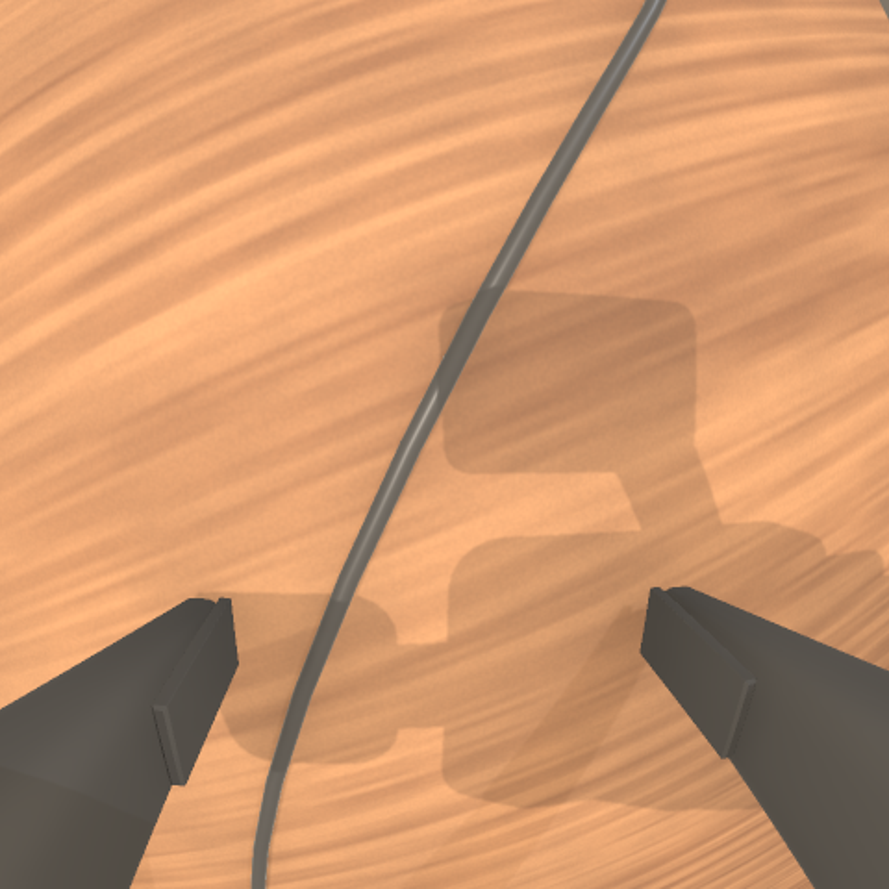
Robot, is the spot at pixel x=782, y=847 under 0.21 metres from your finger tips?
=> yep
